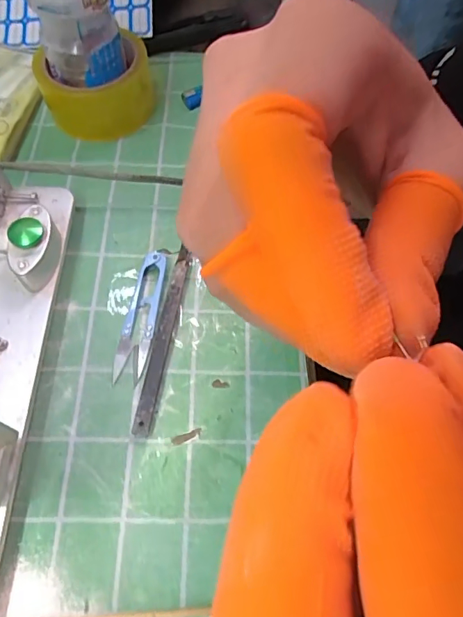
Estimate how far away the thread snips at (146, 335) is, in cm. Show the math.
Endpoints: (151, 252), (115, 384)
Actual size ≈ 10.1 cm
Size in pixels = √((151 − 115)² + (384 − 252)²) = 137 px
Focal length ≈ 460 px
Depth = focal length × actual size ÷ size in pixels = 460 × 10.1 ÷ 137 = 33.9 cm
